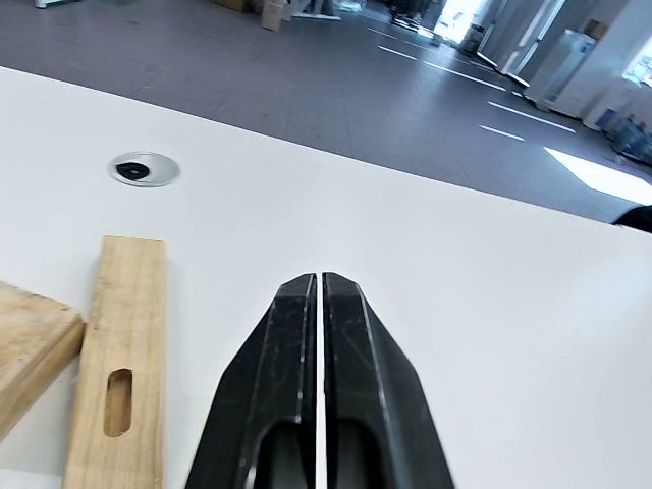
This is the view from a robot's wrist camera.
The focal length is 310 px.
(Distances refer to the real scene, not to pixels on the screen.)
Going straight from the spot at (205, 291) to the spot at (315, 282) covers 155 millimeters.
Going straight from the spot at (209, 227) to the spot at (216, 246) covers 23 millimeters.
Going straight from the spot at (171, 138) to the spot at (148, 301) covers 245 millimeters.
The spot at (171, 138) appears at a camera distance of 350 millimeters.
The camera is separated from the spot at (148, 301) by 180 millimeters.
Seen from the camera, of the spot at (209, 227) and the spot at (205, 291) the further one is the spot at (209, 227).
